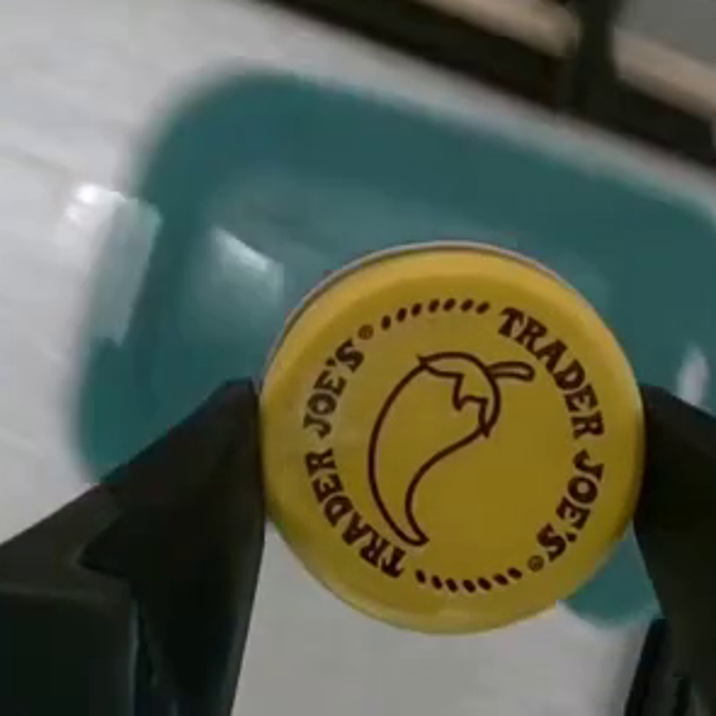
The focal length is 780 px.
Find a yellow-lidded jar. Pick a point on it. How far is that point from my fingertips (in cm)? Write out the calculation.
Where the fingertips would meet: at (449, 415), depth ≈ 10.9 cm
Yellow-lidded jar: at (452, 438), depth ≈ 9.7 cm
Forward = object depth - fingertip depth = 9.7 - 10.9 = -1.2 cm
Right of the fingertips ≈ -0.1 cm
Down from the fingertips ≈ 0.1 cm
Total distance = √(forward² + right² + down²) = √((-1.2)² + (-0.1)² + 0.1²) = 1.2 cm
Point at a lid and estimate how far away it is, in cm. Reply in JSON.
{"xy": [287, 462], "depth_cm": 9.7}
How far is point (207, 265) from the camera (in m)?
0.310
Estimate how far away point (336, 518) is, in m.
0.098
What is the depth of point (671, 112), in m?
0.337
